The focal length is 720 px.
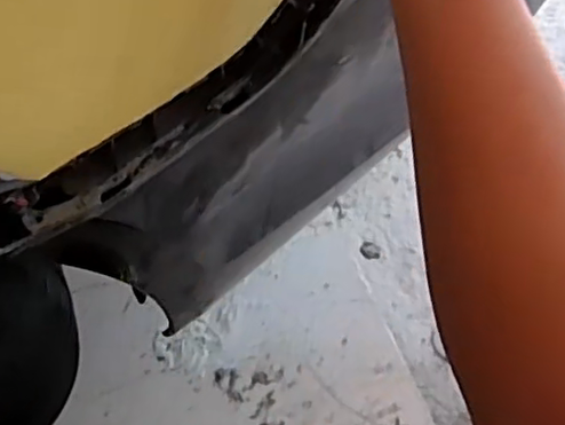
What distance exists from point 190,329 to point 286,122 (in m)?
0.569

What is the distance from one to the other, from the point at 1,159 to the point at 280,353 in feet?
2.309

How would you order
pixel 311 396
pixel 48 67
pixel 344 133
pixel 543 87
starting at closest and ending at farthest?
pixel 543 87
pixel 48 67
pixel 344 133
pixel 311 396

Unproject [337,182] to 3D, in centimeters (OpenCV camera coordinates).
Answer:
(5.0, -2.7, 68.3)

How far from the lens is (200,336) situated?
1.043 meters

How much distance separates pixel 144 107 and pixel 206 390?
0.632m

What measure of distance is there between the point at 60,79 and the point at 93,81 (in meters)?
0.021

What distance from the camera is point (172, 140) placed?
0.472 metres

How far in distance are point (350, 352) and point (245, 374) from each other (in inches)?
6.43

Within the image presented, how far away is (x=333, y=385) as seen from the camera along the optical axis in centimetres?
103.3

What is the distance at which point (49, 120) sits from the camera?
1.357 ft

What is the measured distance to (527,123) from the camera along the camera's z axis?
318 millimetres

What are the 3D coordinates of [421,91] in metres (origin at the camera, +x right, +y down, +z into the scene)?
(0.064, -0.056, 0.353)

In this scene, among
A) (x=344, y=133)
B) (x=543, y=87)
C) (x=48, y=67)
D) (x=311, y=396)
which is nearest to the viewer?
(x=543, y=87)

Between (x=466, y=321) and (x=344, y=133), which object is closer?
(x=466, y=321)

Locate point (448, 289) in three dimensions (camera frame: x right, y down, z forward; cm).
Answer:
(7.8, 3.7, 35.1)

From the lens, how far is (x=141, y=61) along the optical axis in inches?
17.04

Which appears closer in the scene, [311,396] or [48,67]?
[48,67]

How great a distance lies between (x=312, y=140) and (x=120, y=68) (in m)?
0.215

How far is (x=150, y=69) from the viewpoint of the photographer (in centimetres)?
43.9

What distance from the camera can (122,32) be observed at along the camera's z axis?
0.416m

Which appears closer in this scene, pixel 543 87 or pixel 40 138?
pixel 543 87

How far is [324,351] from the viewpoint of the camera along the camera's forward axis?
1.064 m
